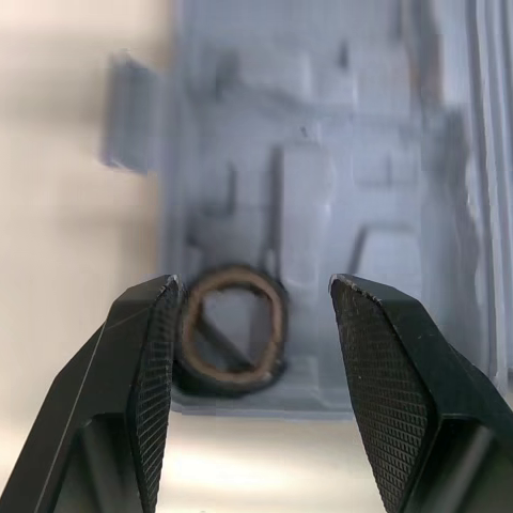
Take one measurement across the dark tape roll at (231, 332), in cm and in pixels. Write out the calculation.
Physical span ≈ 4.4 cm
Endpoints: (226, 394), (237, 265)
Span in pixels = sqrt((237 - 226)^2 + (394 - 265)^2) = 129 px
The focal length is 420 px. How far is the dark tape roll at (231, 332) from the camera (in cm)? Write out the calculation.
Depth = focal length * physical span / span in pixels = 420 * 4.4 / 129 = 14.3 cm
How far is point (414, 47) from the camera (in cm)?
17.0
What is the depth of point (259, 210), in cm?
15.8
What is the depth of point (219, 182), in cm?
16.0
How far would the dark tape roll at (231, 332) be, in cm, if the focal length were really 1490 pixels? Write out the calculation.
Depth = focal length * physical span / span in pixels = 1490 * 4.4 / 129 = 50.8 cm
